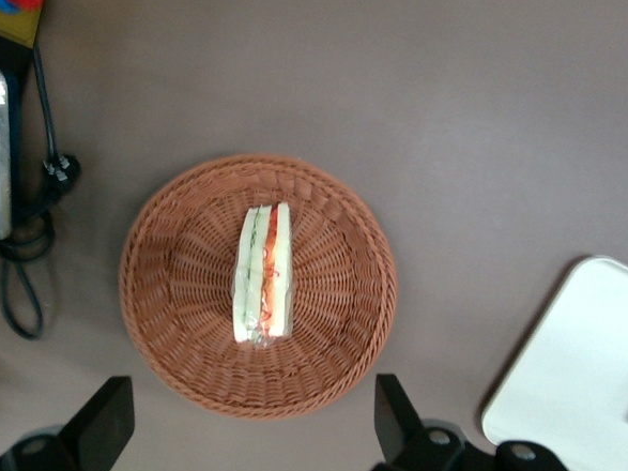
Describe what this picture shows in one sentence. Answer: A wrapped sandwich sits in a round brown wicker basket on a grey surface, with black gripper fingers at the bottom, a black cable on the left and a white rounded object on the right.
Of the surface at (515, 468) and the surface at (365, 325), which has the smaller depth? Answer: surface at (515, 468)
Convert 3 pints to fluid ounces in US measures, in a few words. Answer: 48 US fluid ounces
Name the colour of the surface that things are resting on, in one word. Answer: Grey
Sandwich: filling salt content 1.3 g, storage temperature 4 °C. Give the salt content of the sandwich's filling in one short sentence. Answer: The sandwich's filling has a salt content of 1.3 g.
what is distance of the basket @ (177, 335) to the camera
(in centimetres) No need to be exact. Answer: 48
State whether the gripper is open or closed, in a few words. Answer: It is open.
